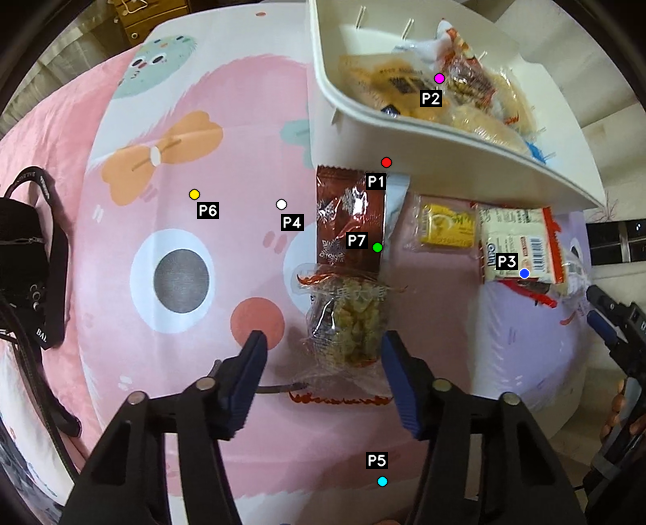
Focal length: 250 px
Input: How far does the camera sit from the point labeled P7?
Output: That's 13 centimeters.
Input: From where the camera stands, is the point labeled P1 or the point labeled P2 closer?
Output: The point labeled P1, I think.
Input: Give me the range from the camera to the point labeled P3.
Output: About 15 centimeters from the camera.
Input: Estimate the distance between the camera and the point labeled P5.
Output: Maybe 15 centimeters.
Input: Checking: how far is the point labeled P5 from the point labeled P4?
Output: I get 23 centimeters.
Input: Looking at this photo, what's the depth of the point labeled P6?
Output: 15 centimeters or so.
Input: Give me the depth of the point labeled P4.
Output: About 16 centimeters from the camera.
